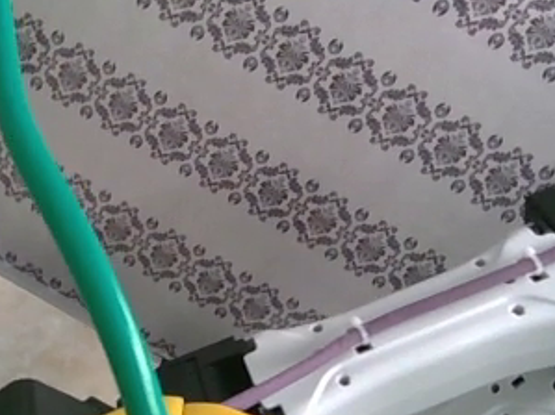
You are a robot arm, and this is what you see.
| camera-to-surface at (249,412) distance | 36.5 cm |
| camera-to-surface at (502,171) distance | 74.0 cm |
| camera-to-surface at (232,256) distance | 80.0 cm |
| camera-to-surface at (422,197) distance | 75.7 cm |
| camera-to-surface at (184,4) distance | 68.0 cm |
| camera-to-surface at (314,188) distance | 75.8 cm |
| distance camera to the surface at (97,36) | 69.8 cm |
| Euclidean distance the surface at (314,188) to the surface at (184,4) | 22.6 cm |
